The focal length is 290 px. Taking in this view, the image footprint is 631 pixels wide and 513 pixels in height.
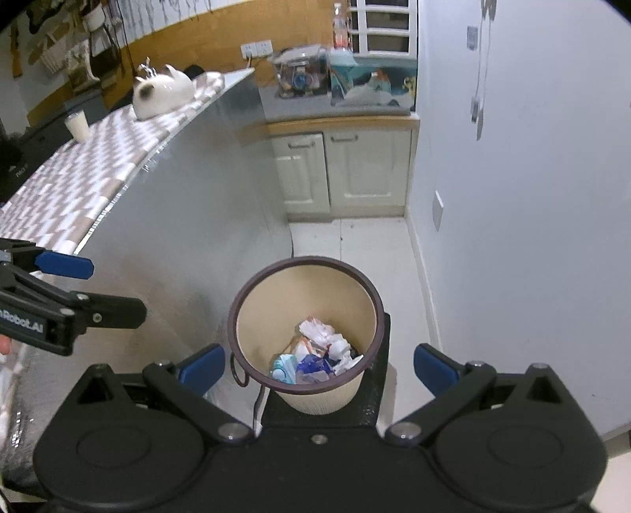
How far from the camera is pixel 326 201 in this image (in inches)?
50.74

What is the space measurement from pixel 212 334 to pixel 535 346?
601 millimetres

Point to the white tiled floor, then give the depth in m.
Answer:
[375, 245], 1.248 m

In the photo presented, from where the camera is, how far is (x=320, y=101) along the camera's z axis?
1053 millimetres

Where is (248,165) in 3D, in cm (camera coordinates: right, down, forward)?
(-21.0, -31.0, 78.7)

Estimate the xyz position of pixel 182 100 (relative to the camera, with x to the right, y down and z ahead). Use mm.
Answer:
(-337, -417, 563)

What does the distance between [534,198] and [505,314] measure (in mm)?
223

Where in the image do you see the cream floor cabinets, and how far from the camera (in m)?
(343, 169), 1.163 m

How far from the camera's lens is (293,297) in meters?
0.587

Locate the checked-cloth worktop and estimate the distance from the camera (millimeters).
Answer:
(118, 157), 408 millimeters

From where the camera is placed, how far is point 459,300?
711 millimetres

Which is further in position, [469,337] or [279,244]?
[279,244]

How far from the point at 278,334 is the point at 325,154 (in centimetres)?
78.5

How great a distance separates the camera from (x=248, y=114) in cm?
77.2

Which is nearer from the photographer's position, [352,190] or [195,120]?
[195,120]

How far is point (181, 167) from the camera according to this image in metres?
0.457

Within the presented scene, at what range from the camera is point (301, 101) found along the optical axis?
107.3 cm

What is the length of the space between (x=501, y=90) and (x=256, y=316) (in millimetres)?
618

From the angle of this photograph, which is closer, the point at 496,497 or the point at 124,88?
the point at 496,497

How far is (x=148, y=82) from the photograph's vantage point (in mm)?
506
